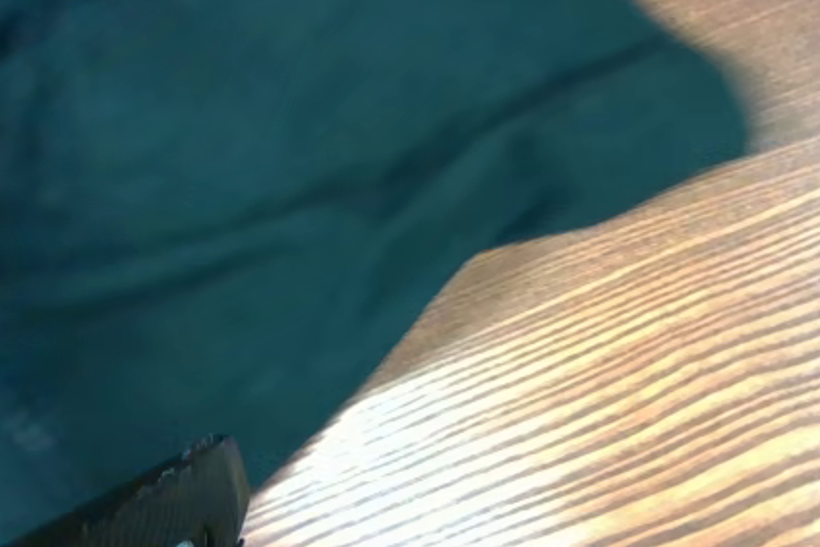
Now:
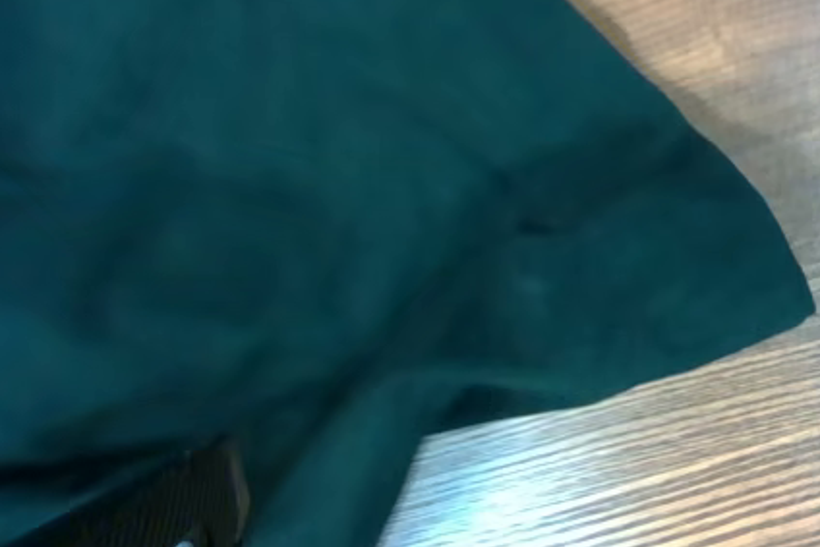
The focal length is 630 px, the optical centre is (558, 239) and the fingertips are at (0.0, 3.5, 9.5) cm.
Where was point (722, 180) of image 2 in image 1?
[676, 60]
